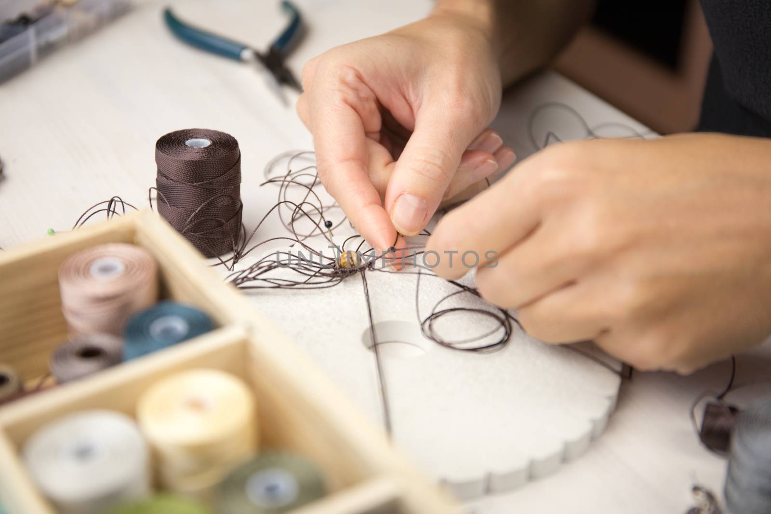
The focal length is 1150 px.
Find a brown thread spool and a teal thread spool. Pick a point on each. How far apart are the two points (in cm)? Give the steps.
Brown thread spool: at (201, 187), depth: about 46.6 cm
Teal thread spool: at (163, 328), depth: about 37.8 cm
Difference across the image: about 5.2 cm
Depth difference = 46.6 - 37.8 = 8.8 cm
Distance = sqrt(difference across the image^2 + depth difference^2) = sqrt(5.2^2 + 8.8^2) = 10.2 cm
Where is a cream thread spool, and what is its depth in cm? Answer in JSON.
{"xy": [198, 429], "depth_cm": 34.6}
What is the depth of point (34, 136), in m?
0.56
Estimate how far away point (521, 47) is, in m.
0.62
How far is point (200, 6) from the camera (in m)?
0.68
